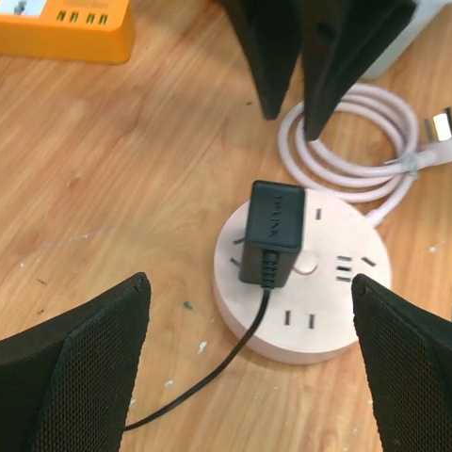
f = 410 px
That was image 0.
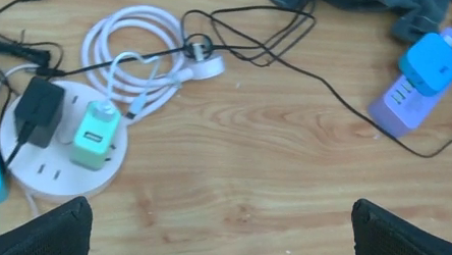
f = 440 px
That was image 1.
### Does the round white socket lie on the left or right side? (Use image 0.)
right

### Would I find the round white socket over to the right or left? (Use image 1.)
left

